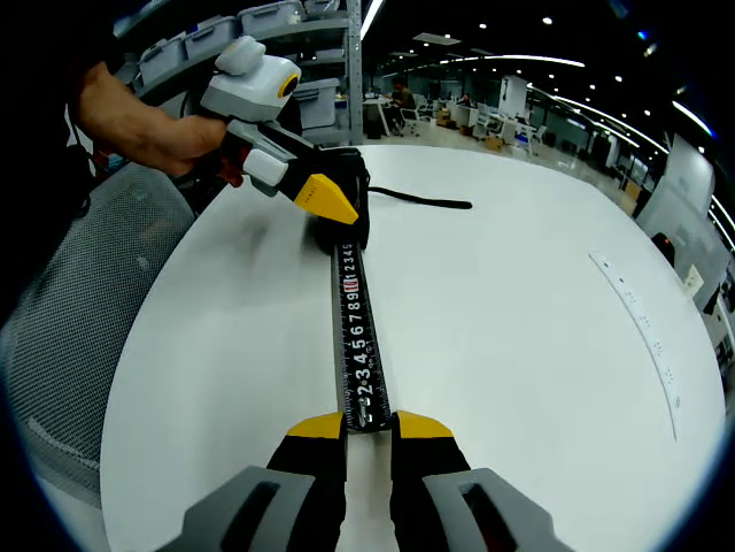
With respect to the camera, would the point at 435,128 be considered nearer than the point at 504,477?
No

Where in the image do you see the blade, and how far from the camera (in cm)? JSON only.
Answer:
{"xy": [356, 345], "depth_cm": 13.6}

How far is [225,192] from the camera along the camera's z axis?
36.0 cm

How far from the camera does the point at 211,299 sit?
0.613 ft

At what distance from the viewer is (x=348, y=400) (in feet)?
0.373

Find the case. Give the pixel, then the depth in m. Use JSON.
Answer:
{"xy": [357, 176], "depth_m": 0.187}

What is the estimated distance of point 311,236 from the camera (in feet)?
0.808

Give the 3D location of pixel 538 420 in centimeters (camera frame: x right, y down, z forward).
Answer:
(11.1, 8.4, 11.7)

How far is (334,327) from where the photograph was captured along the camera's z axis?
160 millimetres

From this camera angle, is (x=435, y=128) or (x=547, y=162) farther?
(x=435, y=128)

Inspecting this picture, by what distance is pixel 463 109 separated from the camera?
340.0cm

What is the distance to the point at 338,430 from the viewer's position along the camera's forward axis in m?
0.084

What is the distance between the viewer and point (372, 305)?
184mm

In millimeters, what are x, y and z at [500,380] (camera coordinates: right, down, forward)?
(87, 58, 140)

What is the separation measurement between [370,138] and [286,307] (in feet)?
12.481

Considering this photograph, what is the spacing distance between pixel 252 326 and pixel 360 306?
0.086 m

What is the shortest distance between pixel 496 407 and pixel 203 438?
189 millimetres

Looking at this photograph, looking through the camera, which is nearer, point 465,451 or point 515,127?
point 465,451

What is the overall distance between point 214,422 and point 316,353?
0.087 meters
